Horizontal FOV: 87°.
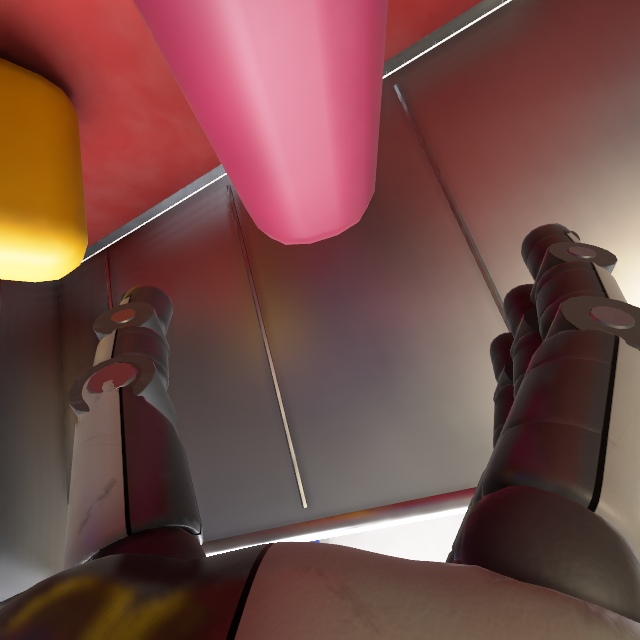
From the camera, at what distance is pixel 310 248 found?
1.200 ft

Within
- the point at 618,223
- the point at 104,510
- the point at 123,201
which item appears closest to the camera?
the point at 104,510

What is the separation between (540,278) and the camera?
94mm

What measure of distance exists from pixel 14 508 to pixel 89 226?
350 millimetres

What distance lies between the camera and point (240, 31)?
0.331 ft

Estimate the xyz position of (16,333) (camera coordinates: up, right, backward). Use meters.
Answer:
(-0.018, -0.413, -0.456)

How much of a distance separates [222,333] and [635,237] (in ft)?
1.273

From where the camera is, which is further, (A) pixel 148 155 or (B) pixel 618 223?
(A) pixel 148 155

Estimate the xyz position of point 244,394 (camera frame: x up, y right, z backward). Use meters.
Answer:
(-0.081, -0.082, -0.365)

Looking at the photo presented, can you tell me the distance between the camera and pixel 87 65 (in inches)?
10.93

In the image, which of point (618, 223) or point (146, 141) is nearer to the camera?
point (618, 223)

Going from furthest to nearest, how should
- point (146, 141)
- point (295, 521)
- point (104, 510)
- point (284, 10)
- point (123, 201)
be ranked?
point (123, 201) > point (146, 141) > point (295, 521) > point (284, 10) > point (104, 510)

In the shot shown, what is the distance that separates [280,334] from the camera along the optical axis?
14.21 inches

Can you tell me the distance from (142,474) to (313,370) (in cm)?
27.4

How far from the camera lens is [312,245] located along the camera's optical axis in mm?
366

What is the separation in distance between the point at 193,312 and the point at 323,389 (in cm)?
19.6

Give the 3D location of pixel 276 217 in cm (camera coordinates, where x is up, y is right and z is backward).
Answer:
(6.0, -2.5, -19.5)

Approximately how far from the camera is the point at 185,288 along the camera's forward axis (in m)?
0.426

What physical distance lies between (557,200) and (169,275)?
43.0 centimetres

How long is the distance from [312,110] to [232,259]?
0.292m

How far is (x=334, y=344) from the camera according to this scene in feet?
1.100

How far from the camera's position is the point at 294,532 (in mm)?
312

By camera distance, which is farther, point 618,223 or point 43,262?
point 618,223
